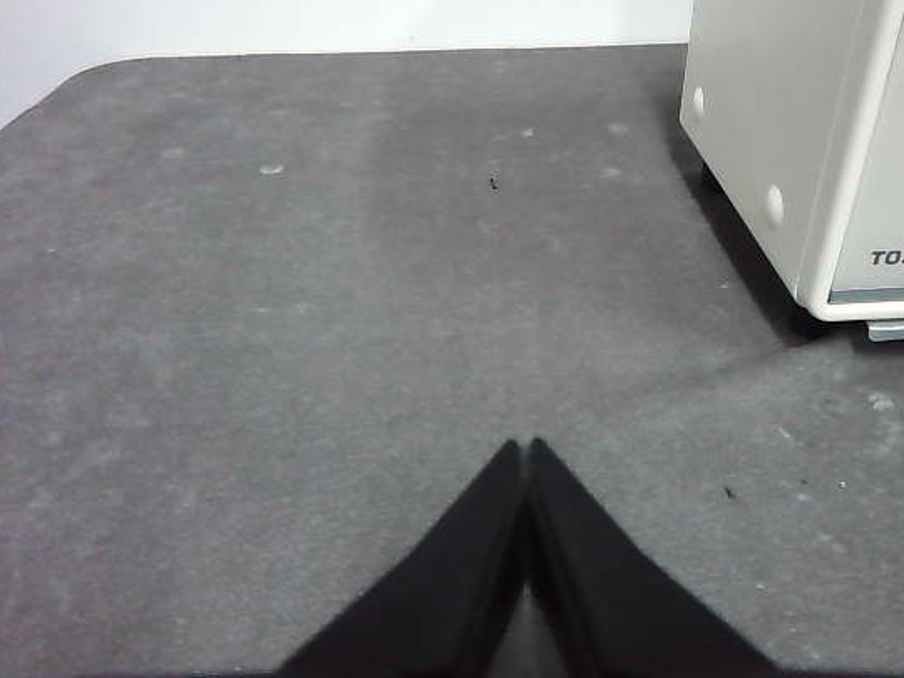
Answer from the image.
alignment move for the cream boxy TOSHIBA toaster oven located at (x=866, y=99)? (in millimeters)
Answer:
right 114, up 37
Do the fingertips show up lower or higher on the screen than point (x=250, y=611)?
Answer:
higher
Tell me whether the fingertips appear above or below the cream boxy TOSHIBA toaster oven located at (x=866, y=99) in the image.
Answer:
below
